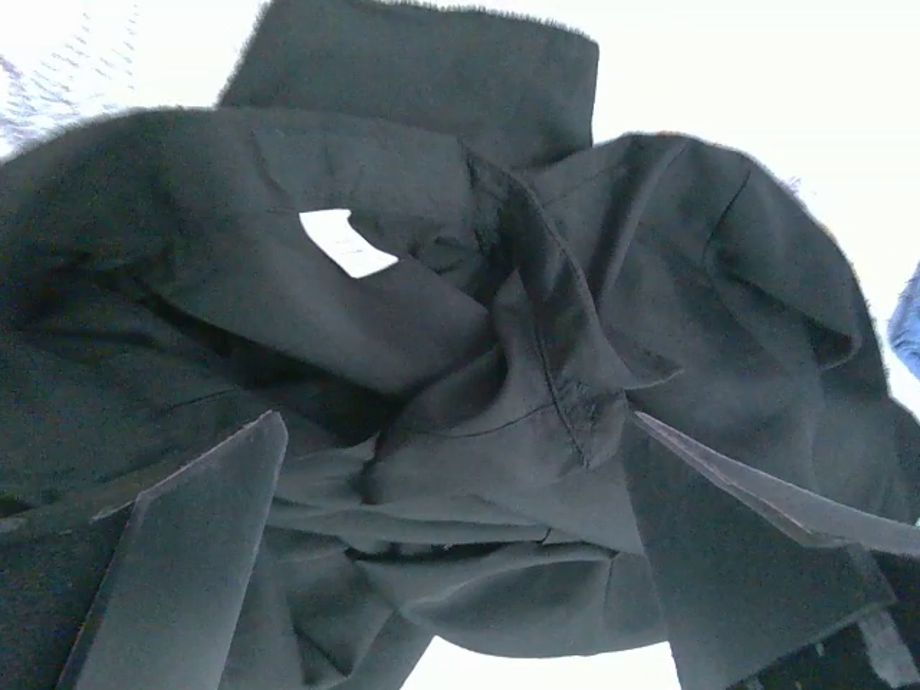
To withdraw sideways from the label at (331,230), should the gripper move to the left or to the right? Answer: right
In the photo, is the label at (331,230) further right or further left than the fabric at (496,489)? Answer: left
Which way does the fabric at (496,489) have to go in the picture to reach the label at (331,230)? Up or down? Answer: up
